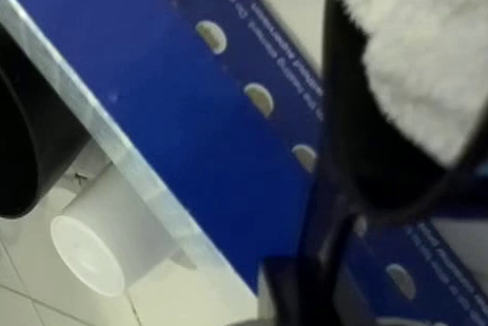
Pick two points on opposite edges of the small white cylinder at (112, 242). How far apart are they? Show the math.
True size ≈ 3.8 cm
Endpoints: (76, 197), (140, 277)
Size in the image = √((140 − 76)² + (277 − 197)²) = 102 px
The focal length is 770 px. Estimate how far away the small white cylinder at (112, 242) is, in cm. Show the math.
Distance from the camera = focal length × true size / size in the image = 770 × 3.8 / 102 = 28.7 cm
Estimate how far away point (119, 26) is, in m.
0.19
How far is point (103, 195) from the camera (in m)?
0.28
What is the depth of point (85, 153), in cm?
33.2
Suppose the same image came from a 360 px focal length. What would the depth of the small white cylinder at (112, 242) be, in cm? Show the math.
Distance from the camera = focal length × true size / size in the image = 360 × 3.8 / 102 = 13.4 cm
